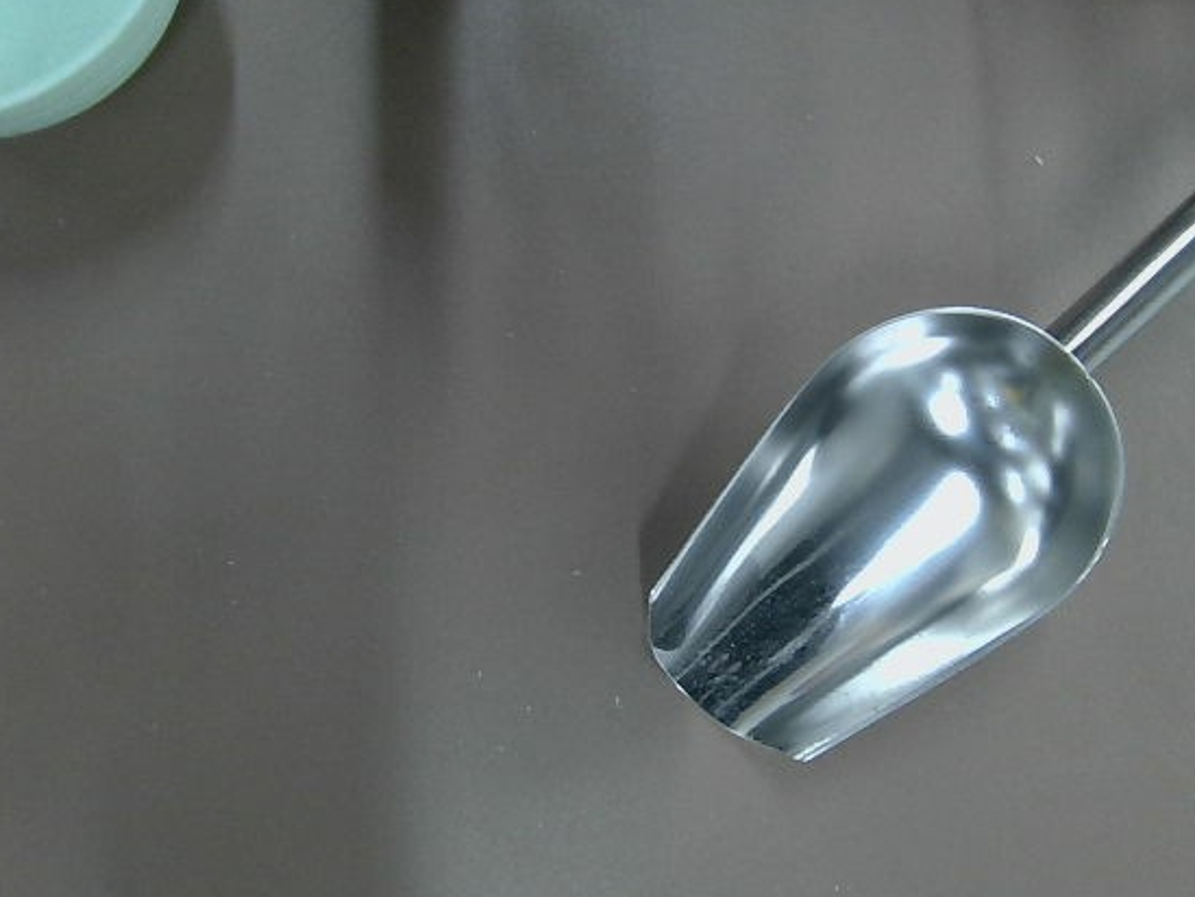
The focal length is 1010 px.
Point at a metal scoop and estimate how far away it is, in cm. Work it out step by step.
Location: (886, 541)
Edges: (926, 309), (1094, 563)
Size in the image = √((1094 − 926)² + (563 − 309)²) = 305 px
Physical size ≈ 8.9 cm
Depth = focal length × physical size ÷ size in the image = 1010 × 8.9 ÷ 305 = 29.5 cm
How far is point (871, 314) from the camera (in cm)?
32.9
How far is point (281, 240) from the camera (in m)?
0.311
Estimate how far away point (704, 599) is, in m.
0.307
